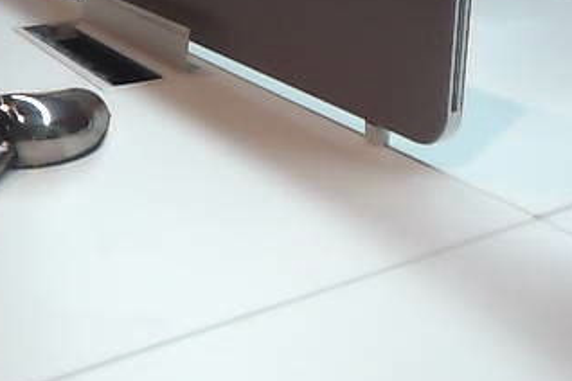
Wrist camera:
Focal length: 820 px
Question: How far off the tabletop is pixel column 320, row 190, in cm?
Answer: It's 0.0 centimetres up.

